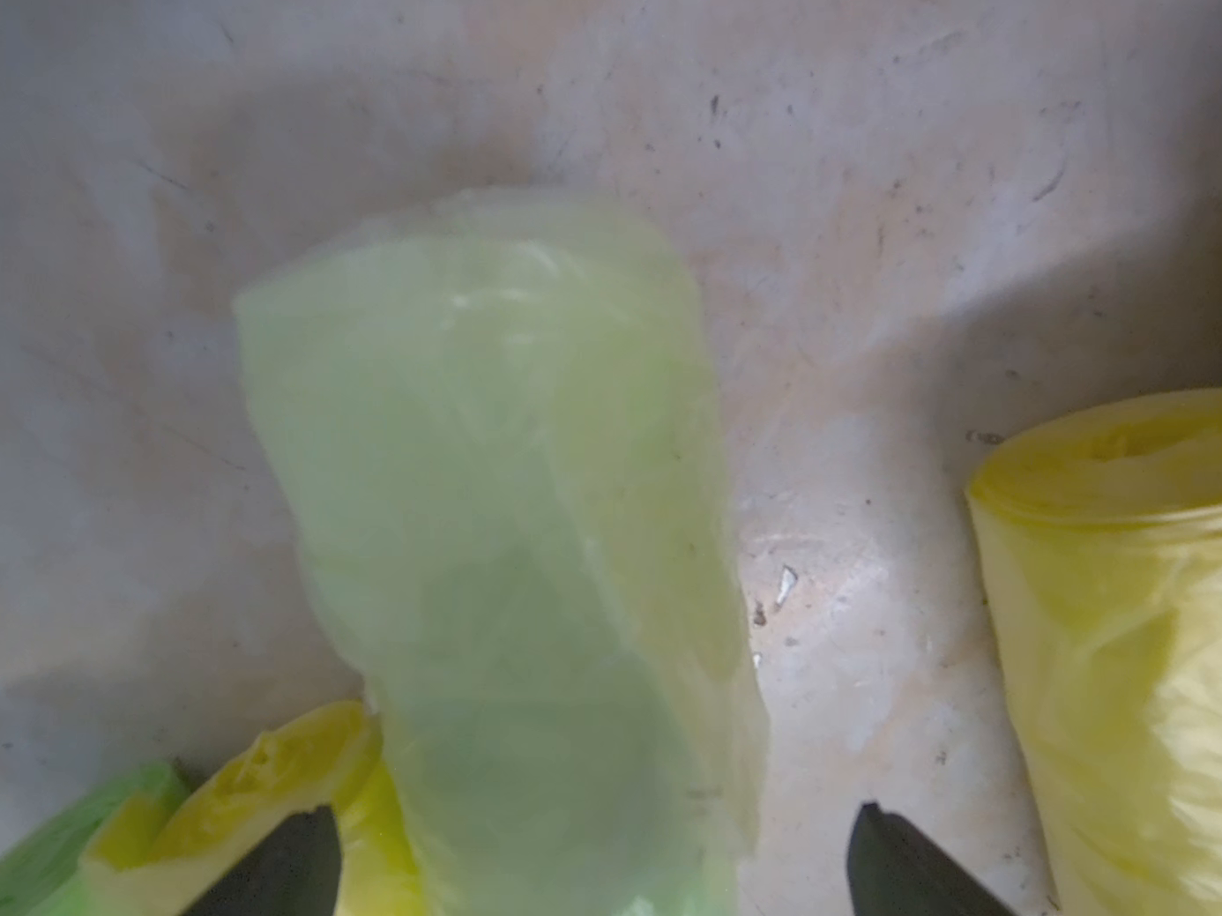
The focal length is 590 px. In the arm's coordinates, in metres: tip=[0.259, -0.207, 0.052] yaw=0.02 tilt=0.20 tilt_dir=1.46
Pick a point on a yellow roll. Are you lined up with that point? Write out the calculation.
Yellow roll: pixel (1188, 525)
Spot straight below the gripper: (573, 679)
Gap right in the picture ~ 0.088 m
Gap up in the picture ~ 0.047 m
Picture right, in the arm's axes = (cos(yaw), sin(yaw)) = (cos(0.02), sin(0.02)) = (1.000, 0.020)
Picture up, in the arm's axes = (-sin(yaw), cos(yaw)) = (-0.020, 1.000)
Move = gap right * picture right + gap up * picture up = 0.088 * (1.000, 0.020) + 0.047 * (-0.020, 1.000) = (0.087, 0.049) m
New position = tip + move = (0.259, -0.207) + (0.087, 0.049) = (0.346, -0.158) m
Length of the move = sqrt(0.087**2 + 0.049**2) = 0.100 m
Lined up (within 0.02 m)? 0.100 >= 0.02, so no
